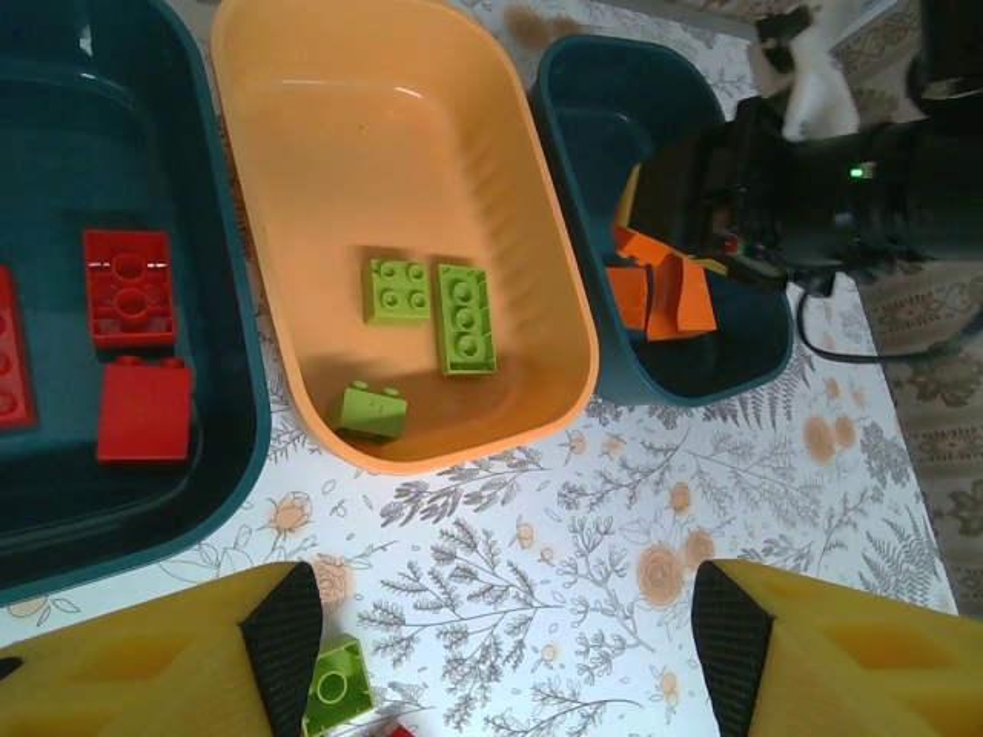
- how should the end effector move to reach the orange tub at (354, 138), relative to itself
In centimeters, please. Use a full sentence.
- To touch the orange tub at (354, 138), the robot must shift its gripper 8.6 centimeters left, 4.1 centimeters up and 30.3 centimeters forward.
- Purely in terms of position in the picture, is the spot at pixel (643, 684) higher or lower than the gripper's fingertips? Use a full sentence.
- The spot at pixel (643, 684) is lower in the picture.
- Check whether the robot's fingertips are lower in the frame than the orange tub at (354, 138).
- Yes.
